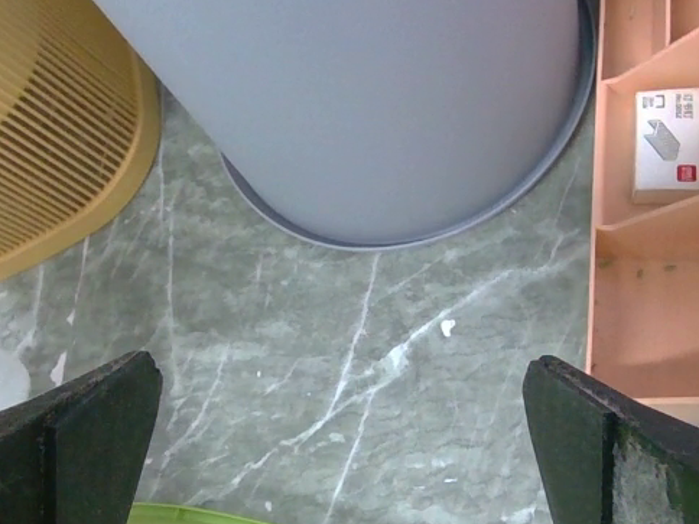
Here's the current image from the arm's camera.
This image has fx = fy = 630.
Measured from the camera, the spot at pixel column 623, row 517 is 9.0 cm away.
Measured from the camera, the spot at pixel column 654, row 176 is 29.3 cm away.
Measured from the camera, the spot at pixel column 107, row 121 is 40.9 cm away.
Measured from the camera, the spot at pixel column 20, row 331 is 44.1 cm away.
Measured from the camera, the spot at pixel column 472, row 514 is 30.9 cm away.
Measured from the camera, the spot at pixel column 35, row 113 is 36.0 cm away.
